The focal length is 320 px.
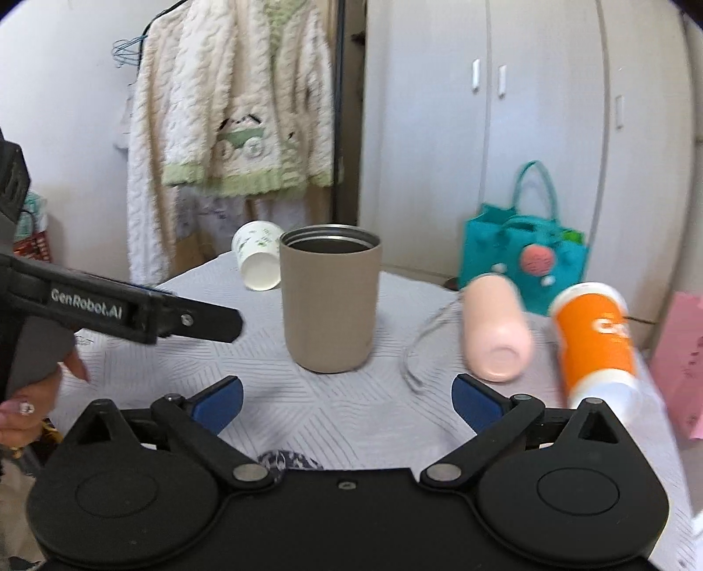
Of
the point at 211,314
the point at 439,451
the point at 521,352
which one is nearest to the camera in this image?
the point at 211,314

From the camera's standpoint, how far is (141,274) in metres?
0.831

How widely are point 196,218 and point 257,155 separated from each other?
88.2 centimetres

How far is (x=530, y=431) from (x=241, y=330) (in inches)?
5.67

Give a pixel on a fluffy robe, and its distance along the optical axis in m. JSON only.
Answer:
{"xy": [237, 131], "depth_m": 0.633}

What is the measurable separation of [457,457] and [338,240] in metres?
0.210

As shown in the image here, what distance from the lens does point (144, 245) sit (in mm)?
802

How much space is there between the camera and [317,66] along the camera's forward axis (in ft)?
2.417

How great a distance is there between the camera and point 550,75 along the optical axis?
1.893ft

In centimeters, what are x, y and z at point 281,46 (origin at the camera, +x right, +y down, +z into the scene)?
(-16.1, -66.1, 63.2)

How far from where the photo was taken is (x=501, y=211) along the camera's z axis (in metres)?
0.742

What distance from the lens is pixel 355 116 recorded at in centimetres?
106.6

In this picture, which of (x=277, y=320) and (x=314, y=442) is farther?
(x=277, y=320)

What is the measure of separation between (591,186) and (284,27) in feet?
3.025

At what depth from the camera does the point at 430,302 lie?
377mm

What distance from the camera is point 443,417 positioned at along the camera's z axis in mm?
217

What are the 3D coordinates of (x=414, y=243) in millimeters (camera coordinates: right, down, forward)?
(204, -180, 933)

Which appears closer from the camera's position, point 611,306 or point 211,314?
point 211,314

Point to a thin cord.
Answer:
[406,359]
